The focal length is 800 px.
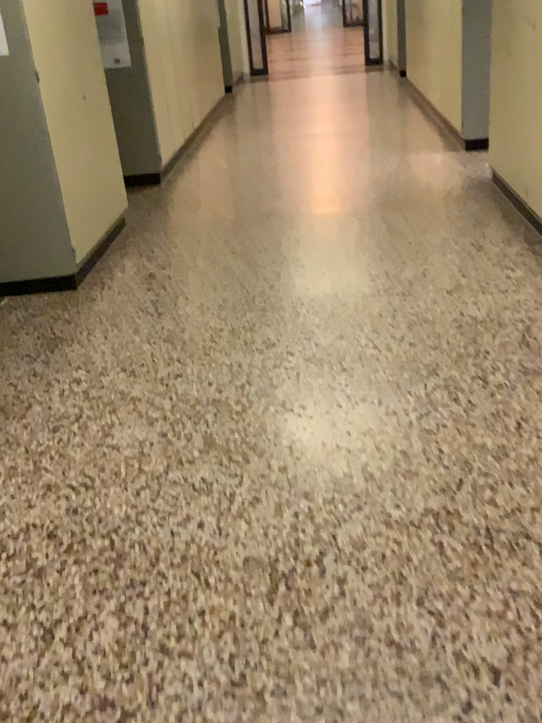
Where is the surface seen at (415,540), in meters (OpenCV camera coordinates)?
(0.41, 0.51, 2.29)

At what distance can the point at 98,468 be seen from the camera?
2799mm

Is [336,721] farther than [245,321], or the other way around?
[245,321]

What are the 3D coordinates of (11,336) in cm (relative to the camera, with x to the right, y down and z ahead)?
(-128, -12, 399)

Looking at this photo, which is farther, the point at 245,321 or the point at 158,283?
the point at 158,283

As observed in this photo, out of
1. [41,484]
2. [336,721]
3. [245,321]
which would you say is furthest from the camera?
[245,321]

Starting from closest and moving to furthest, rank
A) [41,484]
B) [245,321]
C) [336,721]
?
[336,721]
[41,484]
[245,321]

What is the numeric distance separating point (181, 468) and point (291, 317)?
4.35ft

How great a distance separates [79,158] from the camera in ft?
14.8

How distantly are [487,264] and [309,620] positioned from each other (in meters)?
2.79

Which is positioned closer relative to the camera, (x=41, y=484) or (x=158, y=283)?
(x=41, y=484)

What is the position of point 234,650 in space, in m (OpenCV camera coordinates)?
(-0.09, 0.70, 1.98)

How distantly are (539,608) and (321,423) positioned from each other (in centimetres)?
113

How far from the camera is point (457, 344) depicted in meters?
3.45

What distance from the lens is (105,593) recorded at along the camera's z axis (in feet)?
7.25

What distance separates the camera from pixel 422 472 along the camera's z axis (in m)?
2.60

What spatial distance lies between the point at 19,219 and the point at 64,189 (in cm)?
29

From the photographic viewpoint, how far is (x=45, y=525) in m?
2.52

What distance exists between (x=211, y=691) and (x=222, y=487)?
836 mm

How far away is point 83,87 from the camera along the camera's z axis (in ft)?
15.0

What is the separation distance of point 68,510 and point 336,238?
287 centimetres

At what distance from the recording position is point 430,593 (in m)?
2.09

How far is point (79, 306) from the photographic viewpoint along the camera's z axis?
4277 millimetres
